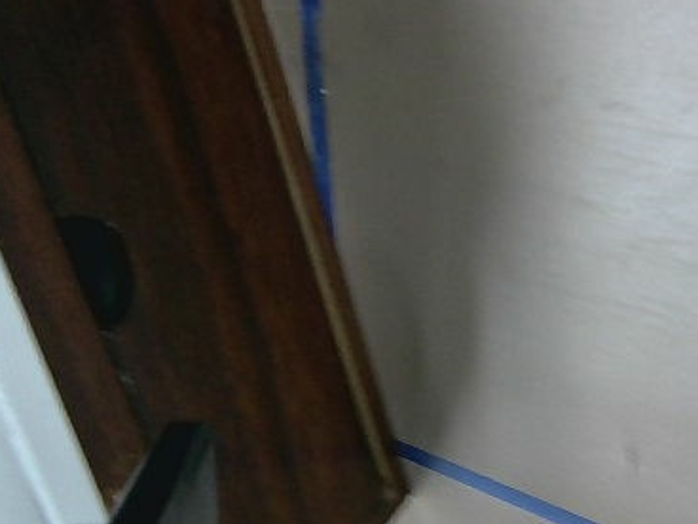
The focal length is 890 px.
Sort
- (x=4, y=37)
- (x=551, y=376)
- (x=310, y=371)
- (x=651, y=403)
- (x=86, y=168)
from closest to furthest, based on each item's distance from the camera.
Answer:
(x=4, y=37) < (x=86, y=168) < (x=651, y=403) < (x=551, y=376) < (x=310, y=371)

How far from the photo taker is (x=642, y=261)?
0.972ft

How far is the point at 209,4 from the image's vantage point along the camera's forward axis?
0.321 meters

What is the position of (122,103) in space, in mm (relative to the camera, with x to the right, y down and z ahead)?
(-74, -52, 295)

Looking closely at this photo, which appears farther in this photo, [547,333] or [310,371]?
[310,371]

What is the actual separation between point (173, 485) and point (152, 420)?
0.188 metres

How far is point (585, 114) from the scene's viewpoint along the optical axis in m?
0.284

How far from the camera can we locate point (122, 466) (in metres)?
0.299

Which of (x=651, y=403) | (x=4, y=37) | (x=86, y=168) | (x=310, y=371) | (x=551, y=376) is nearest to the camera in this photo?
(x=4, y=37)

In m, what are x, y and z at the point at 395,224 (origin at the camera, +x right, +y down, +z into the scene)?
(0.019, -0.015, 0.355)

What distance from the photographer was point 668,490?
1.096 feet

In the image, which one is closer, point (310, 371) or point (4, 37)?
point (4, 37)

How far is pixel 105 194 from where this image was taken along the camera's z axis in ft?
0.954

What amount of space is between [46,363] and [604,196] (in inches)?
7.29

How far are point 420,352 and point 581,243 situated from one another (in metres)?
0.098

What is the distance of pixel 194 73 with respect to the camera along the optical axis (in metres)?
0.316

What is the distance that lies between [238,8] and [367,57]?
0.052 metres

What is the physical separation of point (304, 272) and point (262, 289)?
0.023m

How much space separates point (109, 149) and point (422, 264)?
13.0 centimetres

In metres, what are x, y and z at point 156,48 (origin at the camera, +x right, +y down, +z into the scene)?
(-0.065, -0.073, 0.304)

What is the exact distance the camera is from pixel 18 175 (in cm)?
26.8

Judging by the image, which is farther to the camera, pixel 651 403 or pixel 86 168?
pixel 651 403

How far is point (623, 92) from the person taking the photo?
27.3 centimetres
